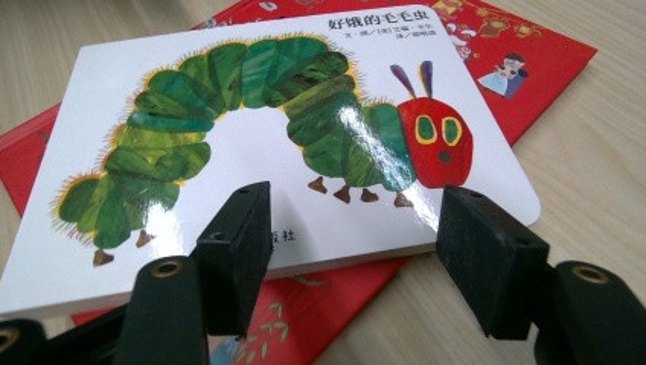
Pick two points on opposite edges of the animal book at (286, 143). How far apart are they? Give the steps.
Physical span ≈ 16.5 cm
Edge pixels: (35, 187), (486, 109)
Apparent span = sqrt((486 - 35)^2 + (187 - 109)^2) = 458 px
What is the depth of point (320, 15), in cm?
16.8
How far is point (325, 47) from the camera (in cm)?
15.6
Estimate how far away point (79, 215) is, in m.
0.116
